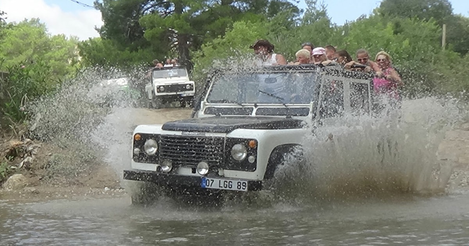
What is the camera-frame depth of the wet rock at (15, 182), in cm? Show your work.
Edge pixels: (2, 185), (28, 180)
Real size across the line of sight ≈ 41.2 cm
Size in pixels = sqrt((28 - 2)^2 + (185 - 180)^2) = 26 px
Focal length ≈ 690 px
Depth = focal length * real size / size in pixels = 690 * 41.2 / 26 = 1093.4 cm
